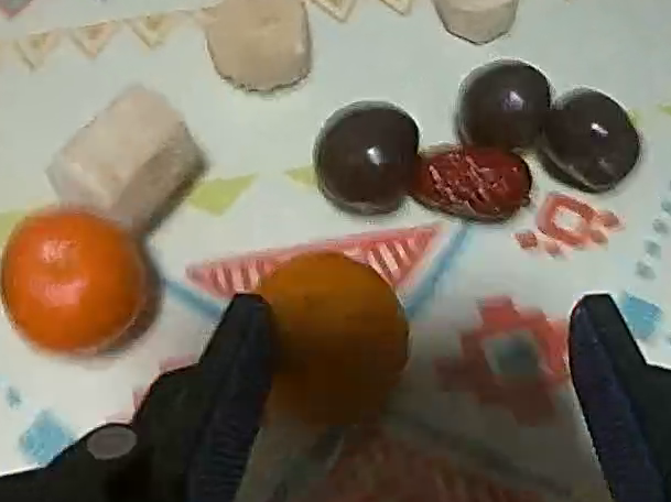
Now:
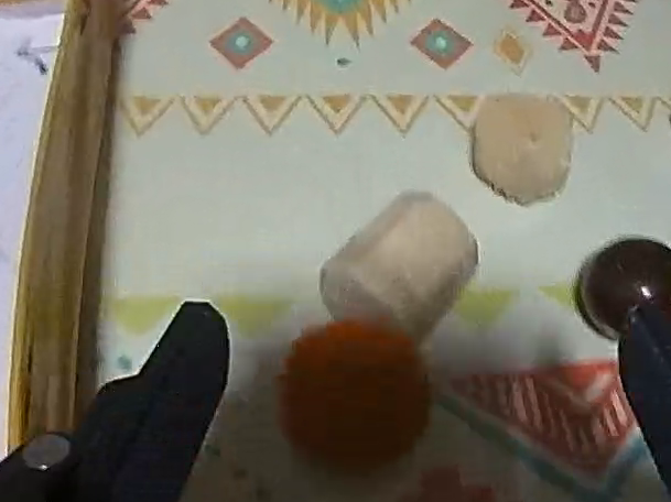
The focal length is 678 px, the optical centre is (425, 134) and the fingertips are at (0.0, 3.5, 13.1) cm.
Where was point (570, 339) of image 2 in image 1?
[309, 218]
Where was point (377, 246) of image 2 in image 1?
[84, 138]
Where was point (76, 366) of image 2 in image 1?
out of view
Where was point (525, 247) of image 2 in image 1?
[268, 135]
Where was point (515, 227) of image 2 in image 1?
[257, 118]
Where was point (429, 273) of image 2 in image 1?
[134, 159]
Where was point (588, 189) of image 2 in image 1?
[337, 74]
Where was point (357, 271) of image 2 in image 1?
[75, 169]
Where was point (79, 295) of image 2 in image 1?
out of view
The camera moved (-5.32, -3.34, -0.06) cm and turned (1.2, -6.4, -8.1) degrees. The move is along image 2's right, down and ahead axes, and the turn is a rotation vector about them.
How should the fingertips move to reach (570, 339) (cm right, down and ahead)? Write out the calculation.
Match in image 1: (309, 218)
Lens distortion: small
Without the rotation = (309, 218) rotated by (-1.2, 6.4, 8.1) degrees = (374, 219)
Parallax in x = 374 − 570 = -196 px
Pixels from centre = 374 − 425 = -51 px
Depth = (focal length × move right − pixels from centre × move ahead) / parallax = (678 × (-5.32) − (-51) × (-0.06)) / (-196) = (-3606.96 − 3.06) / (-196) = -3610.02 / (-196) = 18.4 cm
Right of the camera ≈ 4.1 cm
Down from the camera ≈ 5.8 cm
Offset = (right, down, depth) − fingertips = (4.1, 5.8, 18.4) − (0.0, 3.5, 13.1) = (4.1, 2.3, 5.3) cm
Between the fingers? no
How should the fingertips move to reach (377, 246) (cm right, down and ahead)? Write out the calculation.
Match in image 1: (84, 138)
Lens distortion: too large to triangulate
Estimated depth ≈ 15.8 cm
Right of the camera = (x − centre x) × depth / focal length = (377 − 425) × 15.8 / 678 = -1.1 cm
Down from the camera = (y − centre y) × depth / focal length = (246 − 134) × 15.8 / 678 = 2.6 cm
Offset = (right, down, depth) − fingertips = (-1.1, 2.6, 15.8) − (0.0, 3.5, 13.1) = (-1.1, -0.9, 2.7) cm
Between the fingers? no
